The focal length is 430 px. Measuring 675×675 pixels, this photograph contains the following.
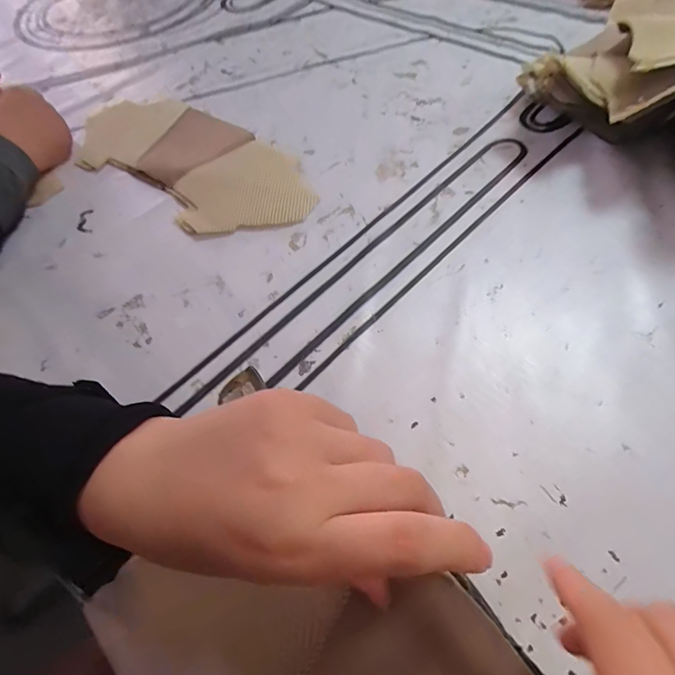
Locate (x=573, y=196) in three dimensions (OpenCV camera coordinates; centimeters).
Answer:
(22.5, -13.4, 40.8)

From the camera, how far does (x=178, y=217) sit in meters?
0.43

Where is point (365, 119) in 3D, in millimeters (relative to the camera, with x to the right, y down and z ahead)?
(33, -253, 497)

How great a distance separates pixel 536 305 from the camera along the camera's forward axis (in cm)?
34.7

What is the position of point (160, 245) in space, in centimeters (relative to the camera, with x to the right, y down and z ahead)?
(-17.4, -9.0, 42.0)

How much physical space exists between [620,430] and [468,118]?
371 mm

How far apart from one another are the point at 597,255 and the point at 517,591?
0.27 meters

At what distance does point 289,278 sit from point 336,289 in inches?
1.78

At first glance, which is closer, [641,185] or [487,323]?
[487,323]

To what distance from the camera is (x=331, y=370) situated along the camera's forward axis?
33.2 centimetres

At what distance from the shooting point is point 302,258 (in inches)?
15.72

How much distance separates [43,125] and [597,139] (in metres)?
0.64

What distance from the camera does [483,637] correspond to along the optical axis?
0.17 m

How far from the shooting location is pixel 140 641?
24.5 cm

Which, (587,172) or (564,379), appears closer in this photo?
(564,379)

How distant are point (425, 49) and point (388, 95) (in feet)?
0.41

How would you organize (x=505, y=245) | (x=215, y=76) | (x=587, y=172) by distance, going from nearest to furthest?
1. (x=505, y=245)
2. (x=587, y=172)
3. (x=215, y=76)

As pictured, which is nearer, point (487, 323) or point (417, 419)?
point (417, 419)

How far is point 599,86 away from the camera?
40.7 cm

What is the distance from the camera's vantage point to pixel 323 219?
42.1 centimetres

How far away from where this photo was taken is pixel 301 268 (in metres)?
0.39

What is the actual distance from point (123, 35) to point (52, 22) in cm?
23.6

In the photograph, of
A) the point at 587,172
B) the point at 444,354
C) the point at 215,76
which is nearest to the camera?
the point at 444,354
